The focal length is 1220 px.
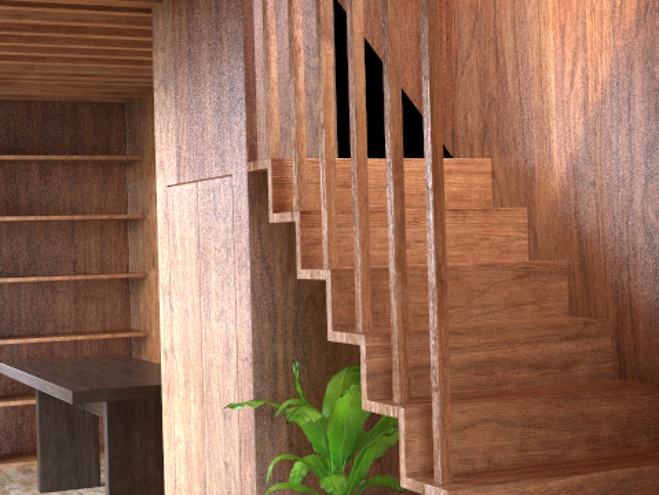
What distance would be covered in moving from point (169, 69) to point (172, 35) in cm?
14

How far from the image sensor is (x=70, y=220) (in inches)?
310

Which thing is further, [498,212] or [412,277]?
[498,212]

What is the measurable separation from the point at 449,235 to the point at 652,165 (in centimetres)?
71

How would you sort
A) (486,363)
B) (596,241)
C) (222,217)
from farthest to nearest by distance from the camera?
(222,217) > (596,241) > (486,363)

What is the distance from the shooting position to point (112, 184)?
26.6 feet

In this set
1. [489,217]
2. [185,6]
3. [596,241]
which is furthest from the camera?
[185,6]

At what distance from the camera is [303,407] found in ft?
11.6

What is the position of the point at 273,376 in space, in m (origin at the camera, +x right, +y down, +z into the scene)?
(-0.19, 0.43, 4.09)

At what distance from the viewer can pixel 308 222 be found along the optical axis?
371 cm

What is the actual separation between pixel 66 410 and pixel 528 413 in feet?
12.9

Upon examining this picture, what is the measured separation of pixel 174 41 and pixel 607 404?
2.24 meters

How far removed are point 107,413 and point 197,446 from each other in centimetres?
92

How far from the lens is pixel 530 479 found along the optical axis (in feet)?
10.1

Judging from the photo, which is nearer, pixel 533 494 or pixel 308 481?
pixel 533 494

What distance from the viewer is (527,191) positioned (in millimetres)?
4053

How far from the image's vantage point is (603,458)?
3352 millimetres

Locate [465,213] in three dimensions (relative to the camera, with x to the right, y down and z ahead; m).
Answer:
(0.44, -0.11, 3.95)

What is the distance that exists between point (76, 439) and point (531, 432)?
155 inches

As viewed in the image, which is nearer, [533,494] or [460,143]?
[533,494]

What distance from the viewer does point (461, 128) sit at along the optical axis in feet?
14.5

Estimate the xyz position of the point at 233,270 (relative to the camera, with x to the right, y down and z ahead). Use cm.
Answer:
(-33, 8, 420)

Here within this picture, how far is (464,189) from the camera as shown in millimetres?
4193
